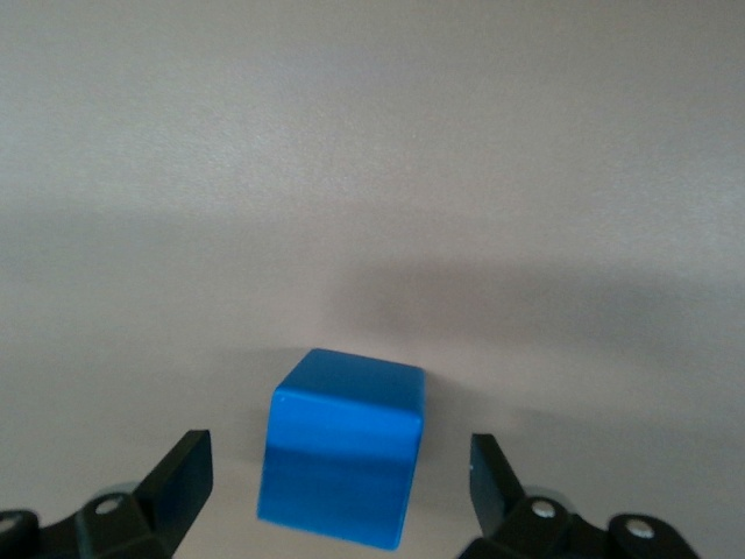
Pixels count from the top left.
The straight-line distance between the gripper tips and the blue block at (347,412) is 2.9 centimetres.
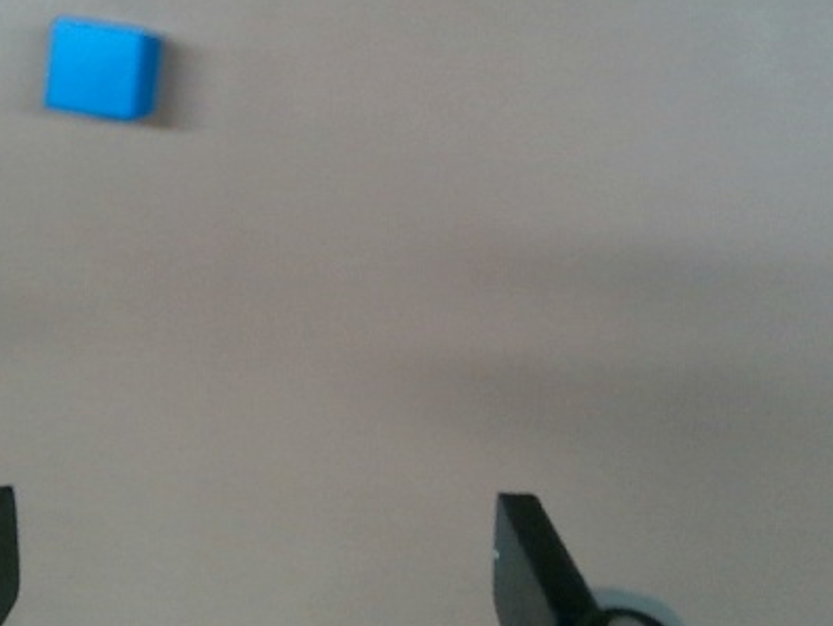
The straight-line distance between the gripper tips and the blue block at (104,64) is 31.6 centimetres.
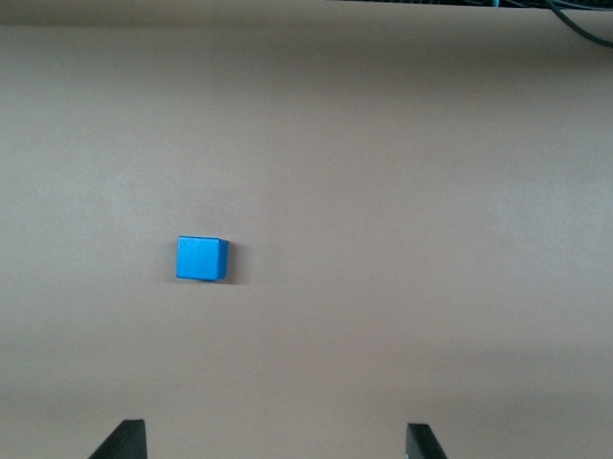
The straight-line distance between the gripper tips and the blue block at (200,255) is 38.0 centimetres.
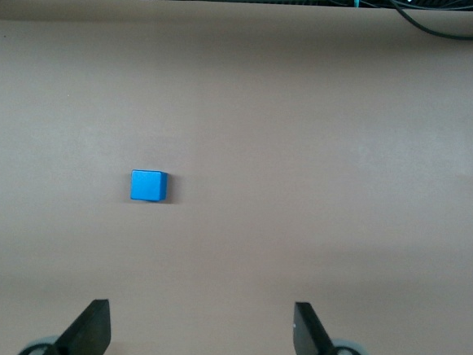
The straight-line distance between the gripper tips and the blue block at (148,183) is 38.0 centimetres.
